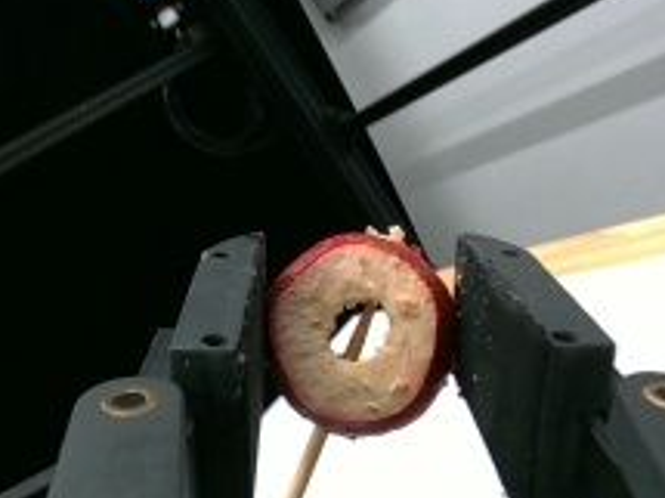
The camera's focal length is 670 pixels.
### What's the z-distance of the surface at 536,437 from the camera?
Maybe 7.7 centimetres.

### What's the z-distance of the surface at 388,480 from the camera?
35.4 centimetres, roughly.

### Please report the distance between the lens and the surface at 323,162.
Depth: 151.6 centimetres.

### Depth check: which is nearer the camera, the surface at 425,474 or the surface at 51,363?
That's the surface at 425,474.

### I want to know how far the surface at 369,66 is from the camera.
It's 165.7 centimetres away.

